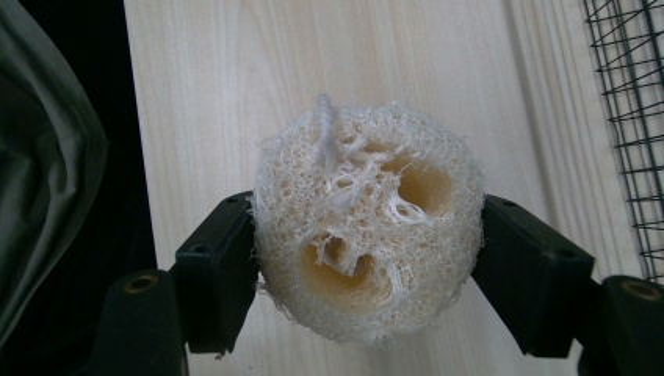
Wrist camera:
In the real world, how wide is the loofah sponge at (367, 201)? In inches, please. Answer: around 1.9in
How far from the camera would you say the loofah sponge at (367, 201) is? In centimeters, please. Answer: around 6.9cm
